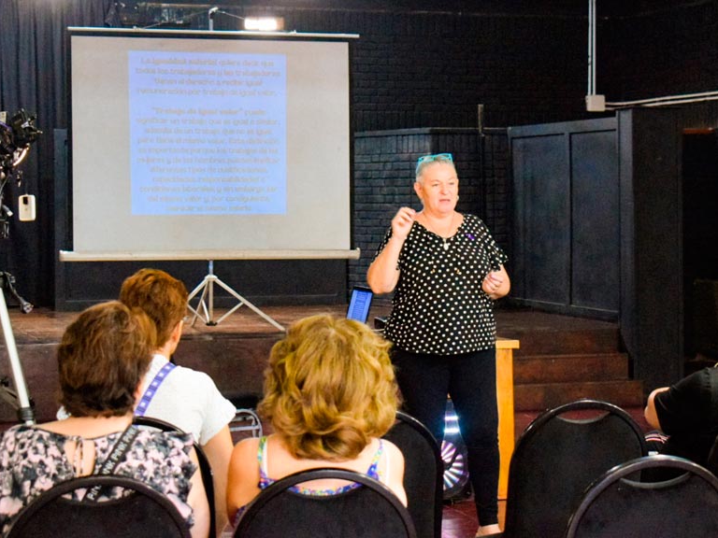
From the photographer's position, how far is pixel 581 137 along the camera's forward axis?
7.86 metres

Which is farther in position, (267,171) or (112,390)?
(267,171)

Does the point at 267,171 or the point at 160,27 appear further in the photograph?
the point at 160,27

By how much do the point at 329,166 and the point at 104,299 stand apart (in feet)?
8.57

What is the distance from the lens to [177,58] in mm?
6707

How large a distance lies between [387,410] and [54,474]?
67 cm

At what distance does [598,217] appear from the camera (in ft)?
25.2

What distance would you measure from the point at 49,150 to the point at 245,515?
24.6 ft

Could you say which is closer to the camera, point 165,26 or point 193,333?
point 193,333

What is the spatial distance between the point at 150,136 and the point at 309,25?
357 centimetres

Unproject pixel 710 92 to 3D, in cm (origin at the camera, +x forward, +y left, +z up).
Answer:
(966, -312, 156)

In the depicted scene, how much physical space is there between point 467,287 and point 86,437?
1713 millimetres

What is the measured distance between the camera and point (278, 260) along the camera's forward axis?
895 cm

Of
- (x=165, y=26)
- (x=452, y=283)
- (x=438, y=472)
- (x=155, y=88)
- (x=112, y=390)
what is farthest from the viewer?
(x=165, y=26)

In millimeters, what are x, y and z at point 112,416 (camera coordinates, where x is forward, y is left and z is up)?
(2279, 504, -301)

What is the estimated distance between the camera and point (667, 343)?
7313 mm

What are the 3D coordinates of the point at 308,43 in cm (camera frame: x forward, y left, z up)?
(684, 31, 140)

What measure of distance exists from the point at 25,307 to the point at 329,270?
3.57 metres

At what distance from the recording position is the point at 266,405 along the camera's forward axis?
2.24m

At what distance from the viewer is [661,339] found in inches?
288

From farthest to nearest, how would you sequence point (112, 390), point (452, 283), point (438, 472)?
point (452, 283) > point (438, 472) > point (112, 390)

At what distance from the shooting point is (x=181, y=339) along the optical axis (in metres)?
6.67

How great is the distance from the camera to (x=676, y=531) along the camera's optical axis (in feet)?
7.36
